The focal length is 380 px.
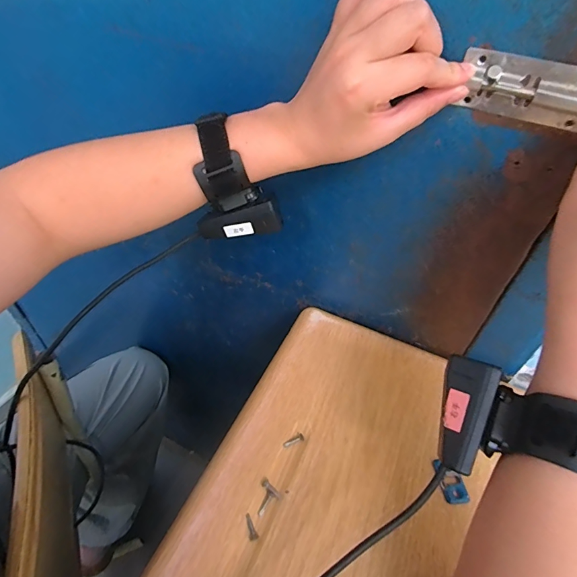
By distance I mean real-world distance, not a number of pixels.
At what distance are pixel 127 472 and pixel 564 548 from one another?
2.211 feet

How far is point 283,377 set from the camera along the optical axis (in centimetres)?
36.7

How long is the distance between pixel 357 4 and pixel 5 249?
25.7 centimetres

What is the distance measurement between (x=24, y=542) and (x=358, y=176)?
0.358 m

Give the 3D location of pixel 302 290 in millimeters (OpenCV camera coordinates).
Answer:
(16, 2, 436)

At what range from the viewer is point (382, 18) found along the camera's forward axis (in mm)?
213

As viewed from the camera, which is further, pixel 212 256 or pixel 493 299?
pixel 212 256

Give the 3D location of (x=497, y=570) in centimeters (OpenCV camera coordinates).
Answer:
(10.8, 14.6, 19.5)

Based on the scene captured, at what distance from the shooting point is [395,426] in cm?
34.1

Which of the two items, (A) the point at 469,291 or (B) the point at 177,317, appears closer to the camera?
(A) the point at 469,291

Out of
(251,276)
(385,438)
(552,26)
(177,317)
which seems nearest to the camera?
(552,26)

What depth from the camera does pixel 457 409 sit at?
9.23 inches

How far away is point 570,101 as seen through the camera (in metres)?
0.229

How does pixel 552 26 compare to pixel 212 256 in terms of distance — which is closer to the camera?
pixel 552 26

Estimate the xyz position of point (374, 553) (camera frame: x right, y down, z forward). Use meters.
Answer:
(0.062, 0.191, 0.272)

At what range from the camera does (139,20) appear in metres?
0.321

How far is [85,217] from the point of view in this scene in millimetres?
266

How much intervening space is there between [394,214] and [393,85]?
0.408ft

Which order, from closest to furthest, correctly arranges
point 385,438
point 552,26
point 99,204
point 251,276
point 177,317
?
1. point 552,26
2. point 99,204
3. point 385,438
4. point 251,276
5. point 177,317

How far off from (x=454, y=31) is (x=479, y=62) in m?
0.024

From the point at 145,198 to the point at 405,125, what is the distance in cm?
18.5

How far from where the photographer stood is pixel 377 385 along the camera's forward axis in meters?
0.371

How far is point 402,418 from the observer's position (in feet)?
1.136
